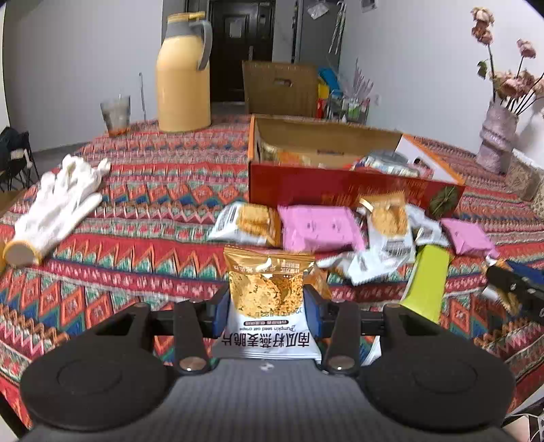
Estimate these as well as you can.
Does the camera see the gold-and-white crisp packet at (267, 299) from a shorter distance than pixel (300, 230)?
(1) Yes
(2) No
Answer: 1
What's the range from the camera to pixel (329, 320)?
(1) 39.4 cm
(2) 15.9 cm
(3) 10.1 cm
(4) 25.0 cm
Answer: 3
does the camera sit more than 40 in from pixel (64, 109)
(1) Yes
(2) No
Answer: 1
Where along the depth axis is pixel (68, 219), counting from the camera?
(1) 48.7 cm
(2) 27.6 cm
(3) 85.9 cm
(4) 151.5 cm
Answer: 2
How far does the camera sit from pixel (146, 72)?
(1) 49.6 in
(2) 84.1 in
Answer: 2
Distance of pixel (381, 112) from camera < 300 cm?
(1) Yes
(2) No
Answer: 1
